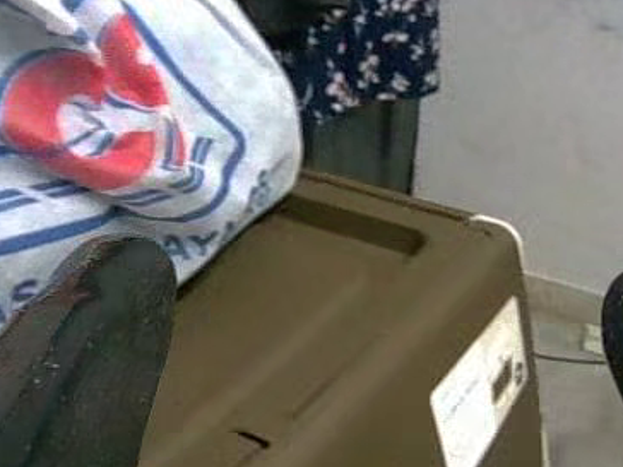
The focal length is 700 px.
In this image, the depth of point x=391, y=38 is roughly 111 cm.
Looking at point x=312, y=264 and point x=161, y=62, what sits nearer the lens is point x=161, y=62.
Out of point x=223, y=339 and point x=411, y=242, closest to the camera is point x=223, y=339.
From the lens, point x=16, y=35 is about 24 cm away.
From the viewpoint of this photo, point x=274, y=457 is 23 cm away.
